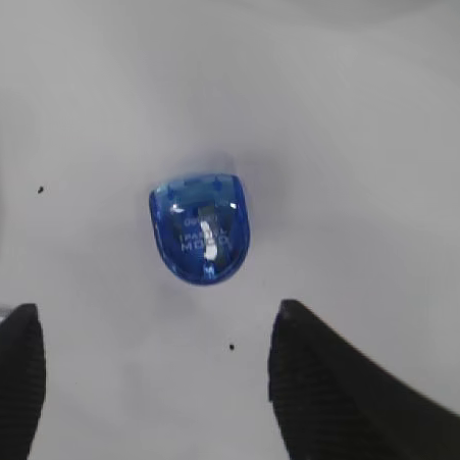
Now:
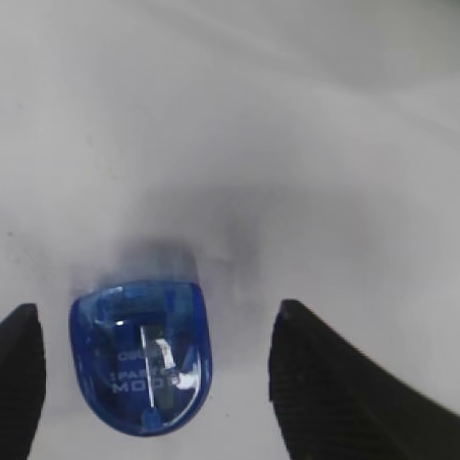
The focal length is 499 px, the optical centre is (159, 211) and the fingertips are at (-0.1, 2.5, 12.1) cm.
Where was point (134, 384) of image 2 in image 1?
[195, 243]
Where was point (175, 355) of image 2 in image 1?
[223, 227]
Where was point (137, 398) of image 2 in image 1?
[197, 254]
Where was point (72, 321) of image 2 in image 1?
[150, 205]
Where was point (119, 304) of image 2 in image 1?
[182, 195]
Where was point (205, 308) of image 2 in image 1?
[244, 196]
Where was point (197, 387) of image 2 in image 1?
[239, 250]
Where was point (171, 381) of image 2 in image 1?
[221, 242]
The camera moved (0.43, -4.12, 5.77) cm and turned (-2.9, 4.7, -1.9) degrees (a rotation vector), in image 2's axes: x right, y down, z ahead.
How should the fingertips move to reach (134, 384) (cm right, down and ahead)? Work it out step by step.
Same point in image 1: (195, 243)
Lens distortion: small
Corrected for the turn = (195, 243) rotated by (2.9, -4.7, 1.9) degrees = (153, 218)
Disparity in y = 218 - 384 = -166 px
Pixels from centre = 218 - 211 = 7 px
Depth = (focal length · move down - pixels from centre · move ahead) / disparity = (499 · (-4.12) - 7 · 5.77) / (-166) = (-2055.88 - 40.39) / (-166) = -2096.27 / (-166) = 12.6 cm
Right of the camera = (x - centre x) · depth / focal length = (134 - 159) · 12.6 / 499 = -0.6 cm
Down from the camera = (y - centre y) · depth / focal length = (384 - 211) · 12.6 / 499 = 4.4 cm
Offset = (right, down, depth) - fingertips = (-0.6, 4.4, 12.6) - (-0.1, 2.5, 12.1) = (-0.5, 1.9, 0.5) cm
Between the fingers? no
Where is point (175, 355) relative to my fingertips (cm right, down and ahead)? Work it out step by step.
Same point in image 1: (223, 227)
Lens distortion: small
Corrected for the turn = (223, 227) rotated by (2.9, -4.7, 1.9) degrees = (182, 203)
Disparity in y = 203 - 355 = -152 px
Pixels from centre = 203 - 211 = -8 px
Depth = (focal length · move down - pixels from centre · move ahead) / disparity = (499 · (-4.12) - (-8) · 5.77) / (-152) = (-2055.88 - (-46.16)) / (-152) = -2009.72 / (-152) = 13.2 cm
Right of the camera = (x - centre x) · depth / focal length = (175 - 159) · 13.2 / 499 = 0.4 cm
Down from the camera = (y - centre y) · depth / focal length = (355 - 211) · 13.2 / 499 = 3.8 cm
Offset = (right, down, depth) - fingertips = (0.4, 3.8, 13.2) - (-0.1, 2.5, 12.1) = (0.5, 1.3, 1.1) cm
Between the fingers? maybe
